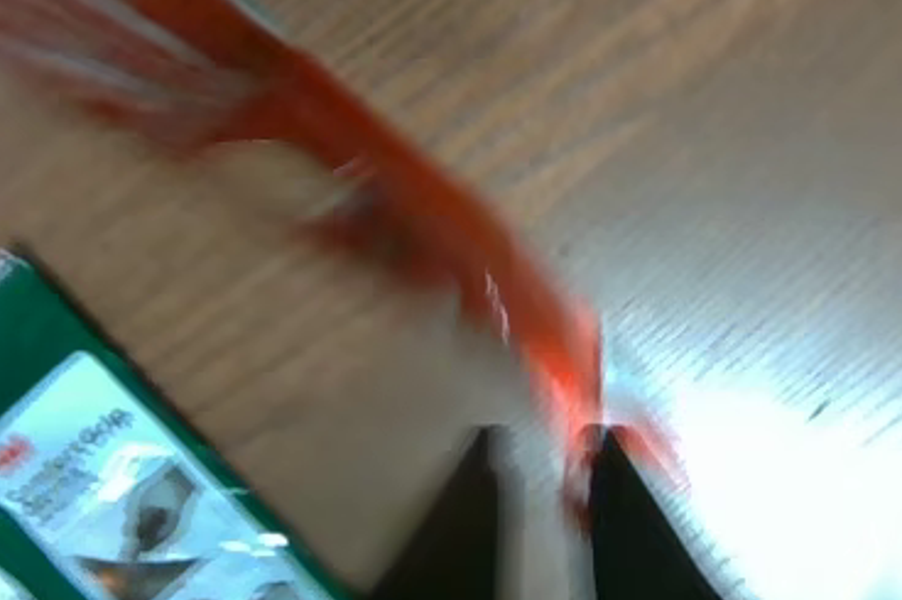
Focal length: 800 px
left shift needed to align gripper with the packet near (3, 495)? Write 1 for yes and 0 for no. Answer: 1
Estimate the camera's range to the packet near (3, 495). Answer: 11.4 inches
